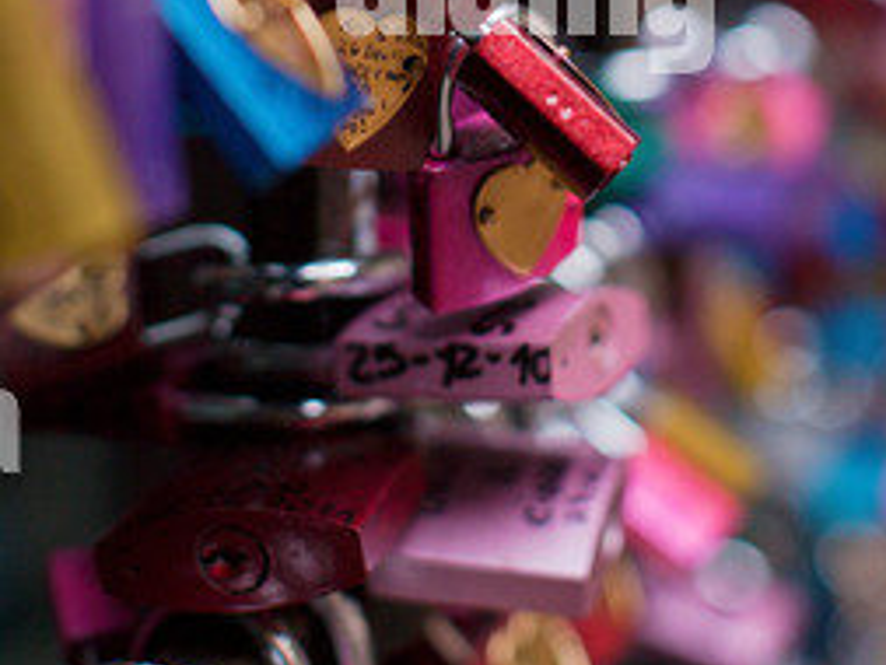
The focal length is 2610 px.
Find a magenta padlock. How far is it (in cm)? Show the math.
Position in the image: (495, 348)
Edges: (337, 362), (649, 334)
Span in the image = √((649 - 337)² + (362 - 334)²) = 313 px
Physical span ≈ 4.3 cm
Distance from the camera = focal length · physical span / span in the image = 2610 · 4.3 / 313 = 35.9 cm
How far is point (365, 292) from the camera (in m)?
0.374
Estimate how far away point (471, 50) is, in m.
0.325
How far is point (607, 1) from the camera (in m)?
0.414
